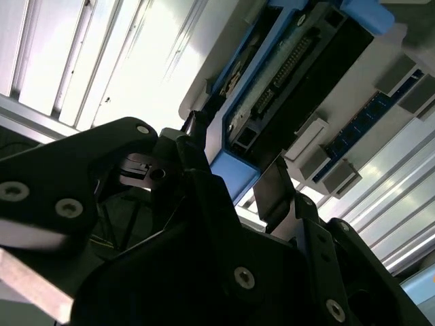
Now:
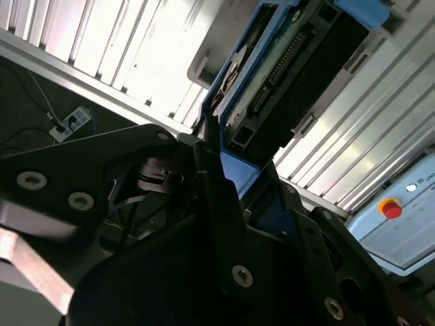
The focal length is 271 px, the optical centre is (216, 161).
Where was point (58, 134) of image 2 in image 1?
hidden
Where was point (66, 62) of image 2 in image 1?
[7, 97]
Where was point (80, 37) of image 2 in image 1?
[24, 61]
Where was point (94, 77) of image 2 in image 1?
[49, 116]
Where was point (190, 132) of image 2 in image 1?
hidden
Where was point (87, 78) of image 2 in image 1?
[40, 117]
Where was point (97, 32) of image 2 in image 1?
[48, 53]
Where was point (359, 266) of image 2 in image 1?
on the gripper
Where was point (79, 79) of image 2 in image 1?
[29, 119]
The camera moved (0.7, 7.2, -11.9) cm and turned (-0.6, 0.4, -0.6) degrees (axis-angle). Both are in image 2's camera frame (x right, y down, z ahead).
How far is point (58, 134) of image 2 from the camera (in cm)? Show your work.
Match in image 1: hidden, so can't triangulate
Estimated depth ≈ 132.7 cm
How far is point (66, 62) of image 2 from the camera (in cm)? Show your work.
Match in image 1: (7, 97)
Lens distortion: small
Corrected for the turn = (7, 97) rotated by (0.6, -0.4, 0.6) degrees = (4, 91)
Shift in x = 4 − 66 = -62 px
Pixels from centre = 4 − 216 = -212 px
Depth = (focal length × move right − pixels from centre × move ahead) / shift = (271 × 0.7 − (-212) × (-11.9)) / (-62) = (189.7 − 2522.8) / (-62) = -2333.1 / (-62) = 37.6 cm
